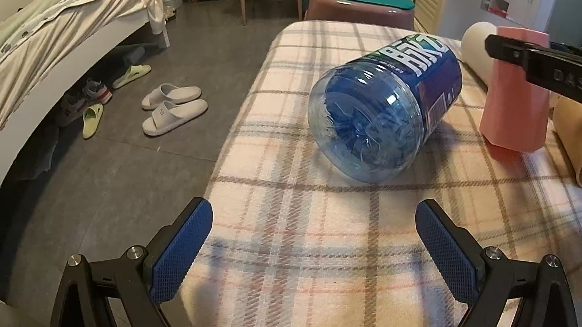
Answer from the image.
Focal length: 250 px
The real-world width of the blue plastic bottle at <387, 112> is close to 6 centimetres.
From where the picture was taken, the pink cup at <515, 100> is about 14 centimetres away.
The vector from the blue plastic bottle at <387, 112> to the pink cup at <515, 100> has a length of 12 centimetres.
